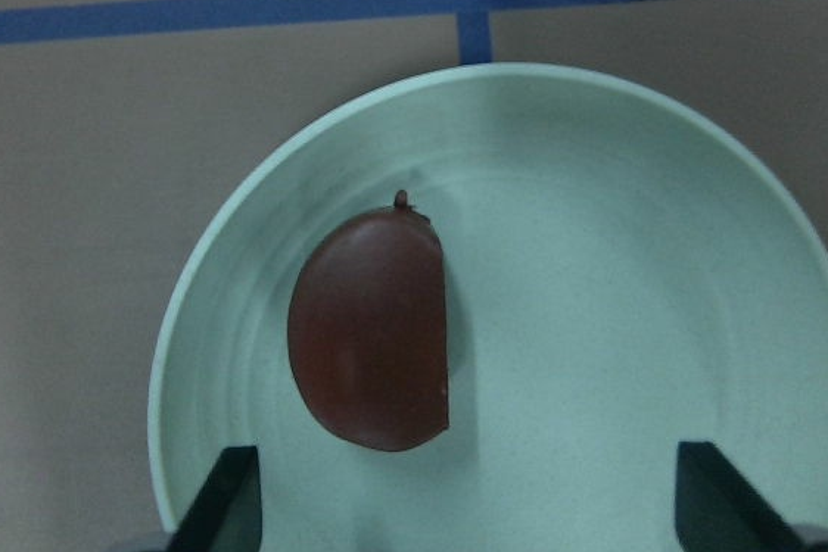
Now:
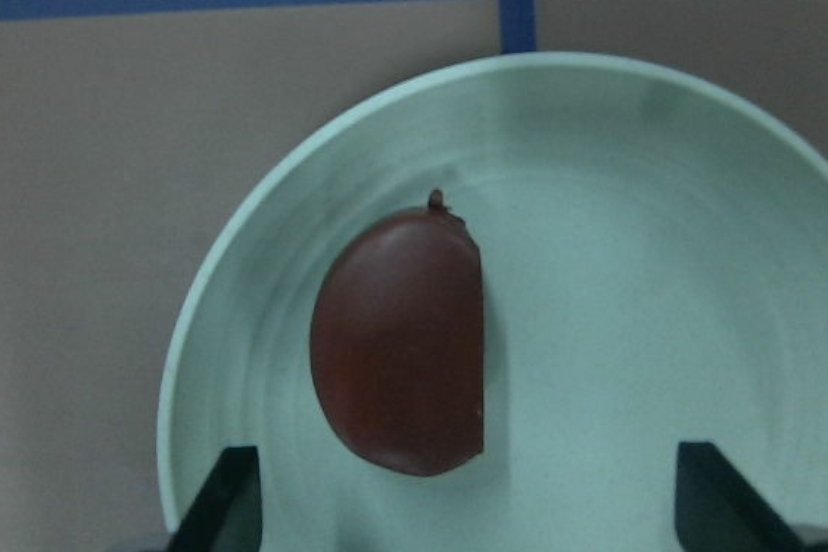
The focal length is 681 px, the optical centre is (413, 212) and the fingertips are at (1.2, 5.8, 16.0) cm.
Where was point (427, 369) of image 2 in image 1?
[394, 353]
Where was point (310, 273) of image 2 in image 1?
[288, 269]
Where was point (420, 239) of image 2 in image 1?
[386, 235]
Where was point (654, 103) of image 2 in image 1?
[600, 108]
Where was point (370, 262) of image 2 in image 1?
[341, 257]
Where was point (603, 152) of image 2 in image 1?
[556, 153]
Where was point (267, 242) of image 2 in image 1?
[247, 242]
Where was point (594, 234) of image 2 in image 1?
[550, 228]
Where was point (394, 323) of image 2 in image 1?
[363, 311]
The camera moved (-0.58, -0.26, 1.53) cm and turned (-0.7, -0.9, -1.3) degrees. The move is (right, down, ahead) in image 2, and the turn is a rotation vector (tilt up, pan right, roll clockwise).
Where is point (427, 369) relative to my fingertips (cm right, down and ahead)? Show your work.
In image 1: (394, 353)
Lens distortion: small
With the camera's turn undone = (394, 353) rotated by (0.7, 0.9, 1.3) degrees = (402, 344)
Disparity in x = 402 - 427 = -25 px
Pixels from centre = 402 - 413 = -11 px
Depth = (focal length × move right - pixels from centre × move ahead) / disparity = (681 × (-0.58) - (-11) × 1.53) / (-25) = (-394.98 - (-16.83)) / (-25) = -378.15 / (-25) = 15.1 cm
Right of the camera = (x - centre x) × depth / focal length = (427 - 413) × 15.1 / 681 = 0.3 cm
Down from the camera = (y - centre y) × depth / focal length = (369 - 212) × 15.1 / 681 = 3.5 cm
Offset = (right, down, depth) - fingertips = (0.3, 3.5, 15.1) - (1.2, 5.8, 16.0) = (-0.9, -2.3, -0.9) cm
If I closed now, would that point be between the fingertips? no
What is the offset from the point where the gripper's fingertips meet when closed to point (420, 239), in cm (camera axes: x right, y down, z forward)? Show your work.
In image 1: (386, 235)
Lens distortion: small
With the camera's turn undone = (386, 235) rotated by (0.7, 0.9, 1.3) degrees = (396, 226)
Disparity in x = 396 - 420 = -24 px
Pixels from centre = 396 - 413 = -17 px
Depth = (focal length × move right - pixels from centre × move ahead) / disparity = (681 × (-0.58) - (-17) × 1.53) / (-24) = (-394.98 - (-26.01)) / (-24) = -368.97 / (-24) = 15.4 cm
Right of the camera = (x - centre x) × depth / focal length = (420 - 413) × 15.4 / 681 = 0.2 cm
Down from the camera = (y - centre y) × depth / focal length = (239 - 212) × 15.4 / 681 = 0.6 cm
Offset = (right, down, depth) - fingertips = (0.2, 0.6, 15.4) - (1.2, 5.8, 16.0) = (-1.0, -5.2, -0.6) cm
If I closed now, would that point be between the fingertips? no
